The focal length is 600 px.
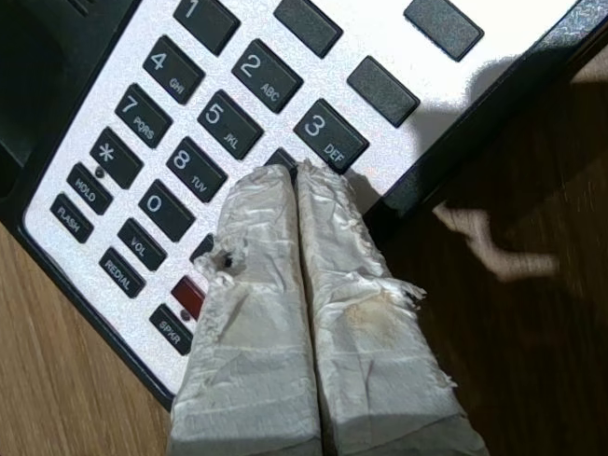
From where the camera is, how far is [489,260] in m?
0.172

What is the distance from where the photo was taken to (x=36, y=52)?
16.9cm

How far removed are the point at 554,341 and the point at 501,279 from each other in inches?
0.86

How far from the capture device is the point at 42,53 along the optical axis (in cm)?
16.8

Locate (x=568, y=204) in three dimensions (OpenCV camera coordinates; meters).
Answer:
(0.067, -0.006, 0.163)

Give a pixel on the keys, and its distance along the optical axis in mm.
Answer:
(232, 126), 145 mm

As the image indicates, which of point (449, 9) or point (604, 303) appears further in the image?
point (604, 303)

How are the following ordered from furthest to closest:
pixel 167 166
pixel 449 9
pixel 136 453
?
pixel 136 453 → pixel 167 166 → pixel 449 9

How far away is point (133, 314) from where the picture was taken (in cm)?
17.2

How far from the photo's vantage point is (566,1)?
0.378ft

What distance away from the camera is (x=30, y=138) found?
183 mm

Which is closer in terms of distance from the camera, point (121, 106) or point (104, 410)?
point (121, 106)

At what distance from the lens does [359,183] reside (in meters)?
0.137

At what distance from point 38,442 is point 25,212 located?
10.8cm

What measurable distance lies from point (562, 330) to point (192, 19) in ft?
0.416

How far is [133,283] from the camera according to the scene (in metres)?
0.167

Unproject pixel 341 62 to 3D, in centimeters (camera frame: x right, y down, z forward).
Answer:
(0.8, -3.6, 13.2)

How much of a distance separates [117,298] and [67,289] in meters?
0.020
